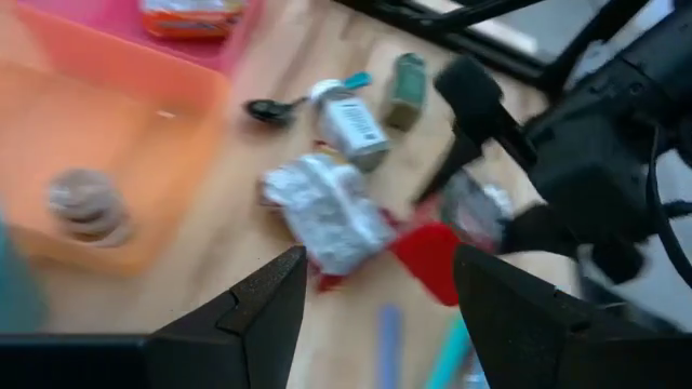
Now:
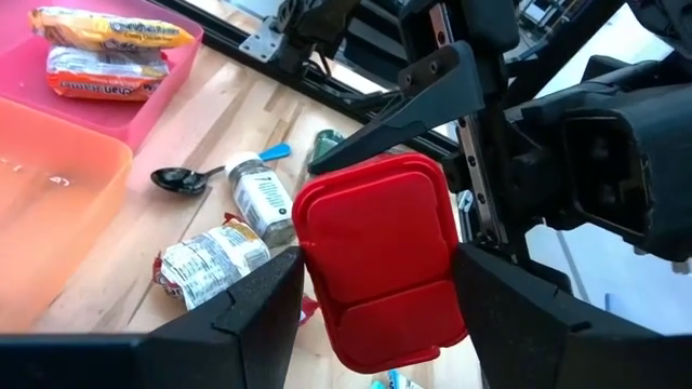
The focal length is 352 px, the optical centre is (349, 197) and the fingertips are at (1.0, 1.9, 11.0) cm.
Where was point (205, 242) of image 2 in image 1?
[302, 166]
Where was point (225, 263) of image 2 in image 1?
[321, 184]
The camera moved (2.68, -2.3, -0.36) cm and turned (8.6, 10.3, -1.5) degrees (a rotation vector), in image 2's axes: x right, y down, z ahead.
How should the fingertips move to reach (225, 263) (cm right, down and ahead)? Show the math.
Match in image 1: (321, 184)
Lens distortion: small
Corrected for the turn = (321, 184) rotated by (-8.6, -10.3, 1.5) degrees = (255, 236)
Shift in x = 255 − 225 = 30 px
Pixels from centre = 255 − 349 = -94 px
Depth = (focal length × move right − pixels from centre × move ahead) / shift = (352 × 2.68 − (-94) × (-0.36)) / 30 = (943.36 − 33.84) / 30 = 909.52 / 30 = 30.3 cm
Right of the camera = (x − centre x) × depth / focal length = (225 − 349) × 30.3 / 352 = -10.7 cm
Down from the camera = (y − centre y) × depth / focal length = (263 − 197) × 30.3 / 352 = 5.7 cm
From the fingertips = (right, down, depth) − fingertips = (-10.7, 5.7, 30.3) − (1.0, 1.9, 11.0) = (-11.7, 3.8, 19.3) cm
Between the fingers? no
